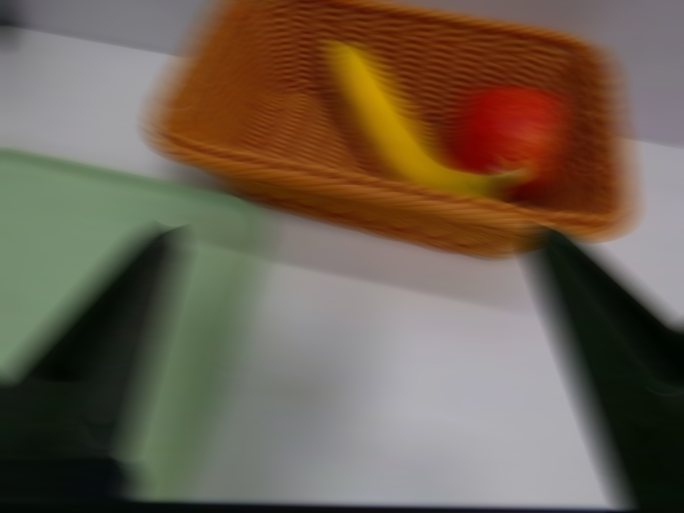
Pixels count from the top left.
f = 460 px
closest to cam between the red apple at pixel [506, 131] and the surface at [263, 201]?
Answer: the red apple at pixel [506, 131]
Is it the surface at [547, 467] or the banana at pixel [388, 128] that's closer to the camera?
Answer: the surface at [547, 467]
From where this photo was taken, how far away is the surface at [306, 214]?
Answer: 0.35 m
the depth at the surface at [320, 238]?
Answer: 0.35 m
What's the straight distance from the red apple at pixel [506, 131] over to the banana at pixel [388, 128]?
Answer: 0.09 m
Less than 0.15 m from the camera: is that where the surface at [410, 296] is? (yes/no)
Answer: no
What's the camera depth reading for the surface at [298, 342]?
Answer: 0.30 m
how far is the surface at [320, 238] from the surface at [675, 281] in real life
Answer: 0.26 m
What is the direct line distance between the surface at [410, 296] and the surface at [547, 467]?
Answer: 0.13 m
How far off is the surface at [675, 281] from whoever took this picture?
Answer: 0.35 m
